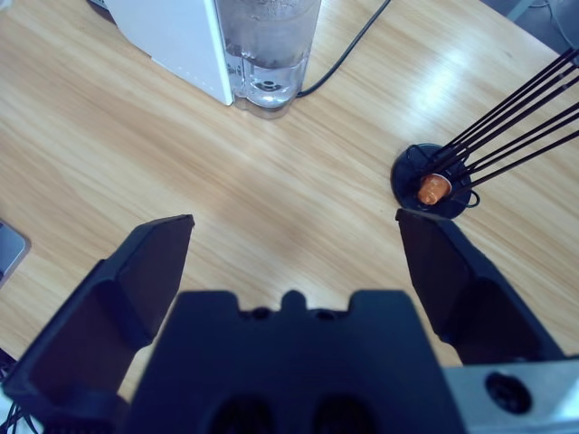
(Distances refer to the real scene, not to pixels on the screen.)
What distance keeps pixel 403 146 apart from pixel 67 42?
0.481 m

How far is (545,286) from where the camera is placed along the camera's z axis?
358mm

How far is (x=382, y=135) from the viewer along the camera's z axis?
37.3cm

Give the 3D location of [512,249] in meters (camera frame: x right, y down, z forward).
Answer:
(0.294, 0.027, 0.362)

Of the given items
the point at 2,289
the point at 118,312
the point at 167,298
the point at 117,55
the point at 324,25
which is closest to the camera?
the point at 118,312

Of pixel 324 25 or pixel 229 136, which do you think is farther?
pixel 324 25

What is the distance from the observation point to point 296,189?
346 mm

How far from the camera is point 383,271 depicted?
1.108 ft

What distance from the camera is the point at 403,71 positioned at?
0.396m

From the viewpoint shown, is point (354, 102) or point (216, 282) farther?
point (354, 102)

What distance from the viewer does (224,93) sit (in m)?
0.329

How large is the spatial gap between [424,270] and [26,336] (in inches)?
15.61

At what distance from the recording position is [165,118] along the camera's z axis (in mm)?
344

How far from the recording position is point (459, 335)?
0.270ft

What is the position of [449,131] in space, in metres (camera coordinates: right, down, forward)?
(0.220, -0.141, 0.386)

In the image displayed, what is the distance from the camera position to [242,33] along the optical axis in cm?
23.9

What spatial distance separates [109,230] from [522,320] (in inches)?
14.47

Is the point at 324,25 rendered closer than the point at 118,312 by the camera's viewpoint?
No

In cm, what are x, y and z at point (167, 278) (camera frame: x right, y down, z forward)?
(-4.6, 1.8, 9.7)

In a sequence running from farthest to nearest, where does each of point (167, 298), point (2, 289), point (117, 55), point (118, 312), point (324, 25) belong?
point (324, 25)
point (117, 55)
point (2, 289)
point (167, 298)
point (118, 312)

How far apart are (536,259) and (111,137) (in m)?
0.581

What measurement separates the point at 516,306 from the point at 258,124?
0.349 meters

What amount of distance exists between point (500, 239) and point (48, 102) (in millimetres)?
619
